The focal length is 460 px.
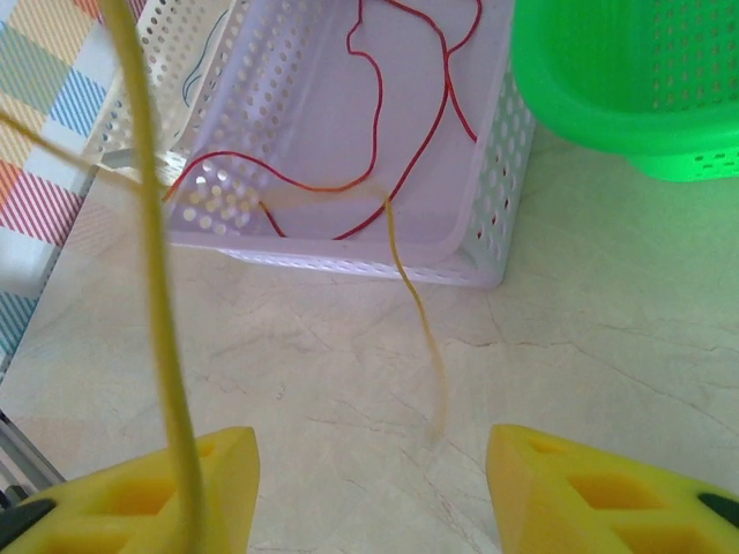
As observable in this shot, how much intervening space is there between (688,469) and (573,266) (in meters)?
0.11

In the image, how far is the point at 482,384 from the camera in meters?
0.26

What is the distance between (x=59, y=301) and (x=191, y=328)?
1.013 ft

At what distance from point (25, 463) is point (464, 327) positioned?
0.54m

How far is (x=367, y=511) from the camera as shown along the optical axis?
0.27 metres

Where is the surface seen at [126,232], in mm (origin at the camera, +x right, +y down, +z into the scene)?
(-297, -58, 564)

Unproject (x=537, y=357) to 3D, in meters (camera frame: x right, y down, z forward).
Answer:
(0.094, 0.042, 0.244)

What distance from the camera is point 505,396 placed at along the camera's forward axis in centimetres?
24.7

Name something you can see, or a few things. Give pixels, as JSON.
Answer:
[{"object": "thin yellow cable", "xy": [424, 321]}]

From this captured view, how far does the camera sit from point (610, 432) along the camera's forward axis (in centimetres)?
21.5

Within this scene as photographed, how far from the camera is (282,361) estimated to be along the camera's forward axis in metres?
0.35

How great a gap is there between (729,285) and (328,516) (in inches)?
9.88

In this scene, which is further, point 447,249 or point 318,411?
point 318,411

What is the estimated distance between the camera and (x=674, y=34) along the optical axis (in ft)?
0.84

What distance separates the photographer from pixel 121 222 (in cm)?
58.0

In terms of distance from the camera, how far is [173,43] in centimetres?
57.5

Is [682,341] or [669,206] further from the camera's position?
[669,206]

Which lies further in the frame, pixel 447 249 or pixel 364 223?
pixel 364 223
